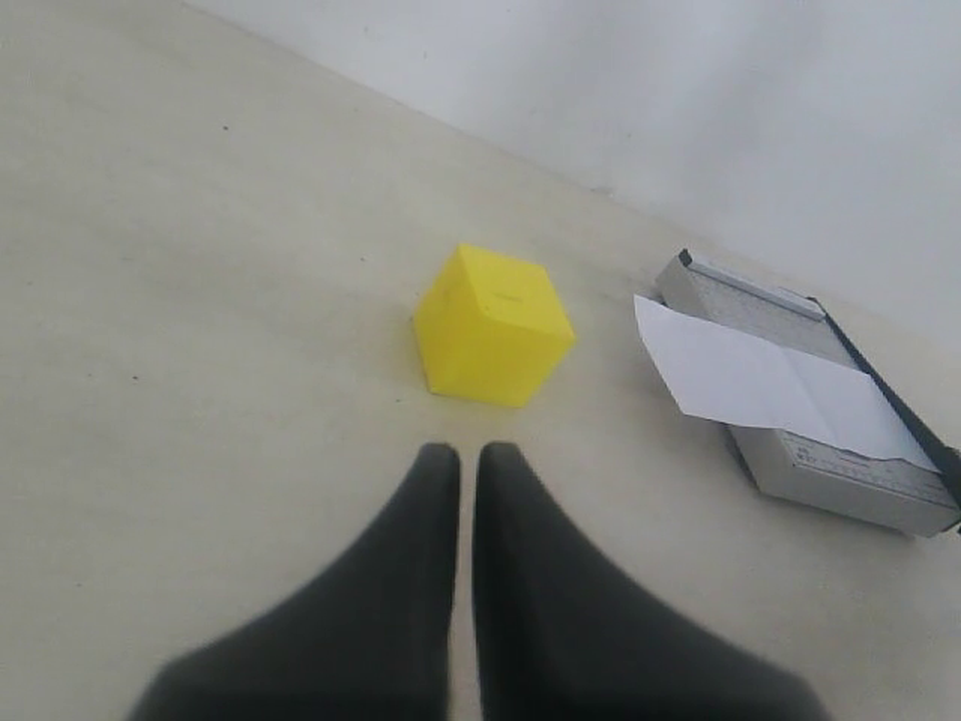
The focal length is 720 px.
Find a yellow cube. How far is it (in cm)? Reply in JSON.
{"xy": [491, 323], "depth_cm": 36.3}
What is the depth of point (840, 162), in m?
0.73
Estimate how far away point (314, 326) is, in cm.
38.8
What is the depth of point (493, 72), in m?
0.65
